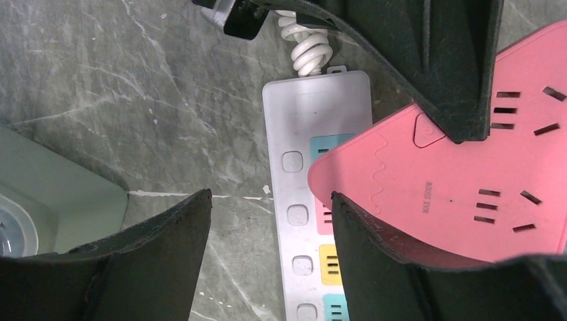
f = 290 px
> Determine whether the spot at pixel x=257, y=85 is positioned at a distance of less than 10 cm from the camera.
no
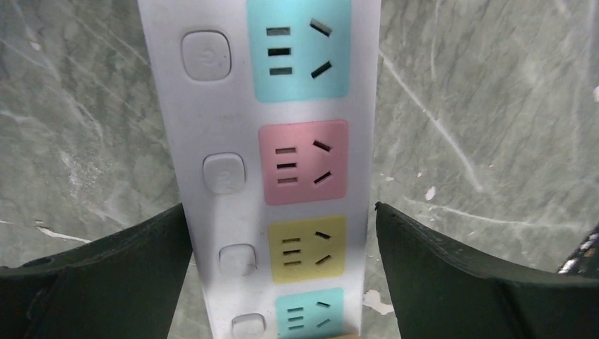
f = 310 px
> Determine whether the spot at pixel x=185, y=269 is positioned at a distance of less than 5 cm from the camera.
no
